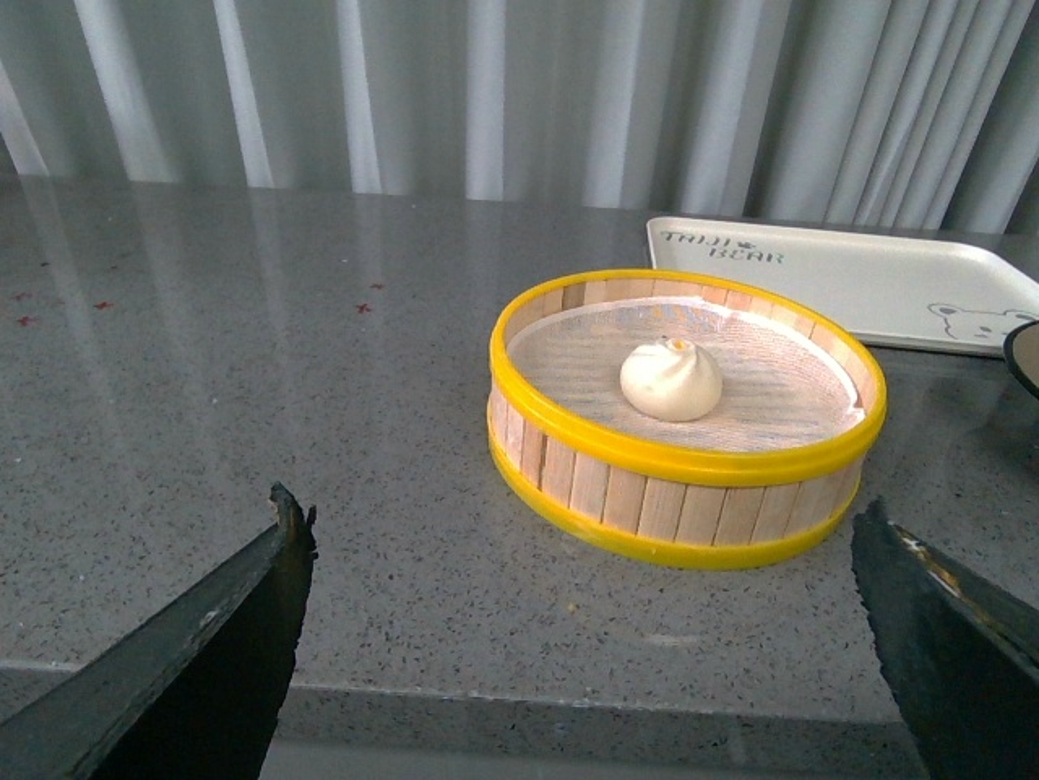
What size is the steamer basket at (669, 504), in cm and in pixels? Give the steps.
True span ≈ 18.8 cm
Edge pixels: (491, 371), (861, 464)
Span in the image = √((861 − 491)² + (464 − 371)²) = 382 px
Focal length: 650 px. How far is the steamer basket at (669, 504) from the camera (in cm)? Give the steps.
Distance from the camera = focal length × true span / span in the image = 650 × 18.8 / 382 = 32.0 cm
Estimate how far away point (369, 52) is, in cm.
71.5
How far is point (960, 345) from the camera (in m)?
0.512
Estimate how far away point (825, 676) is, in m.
0.263
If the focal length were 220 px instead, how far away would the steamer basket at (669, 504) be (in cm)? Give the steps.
Distance from the camera = focal length × true span / span in the image = 220 × 18.8 / 382 = 10.8 cm
